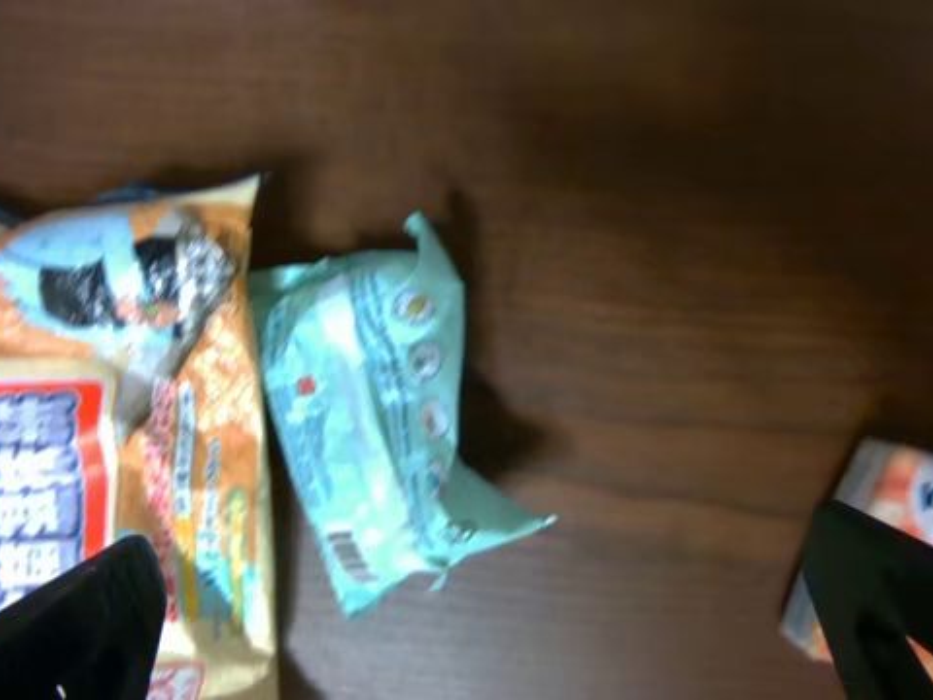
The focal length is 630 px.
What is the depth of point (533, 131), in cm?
22.8
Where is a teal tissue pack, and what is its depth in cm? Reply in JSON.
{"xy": [360, 314], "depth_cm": 19.3}
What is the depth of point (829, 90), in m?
0.222
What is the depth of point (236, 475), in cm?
20.2
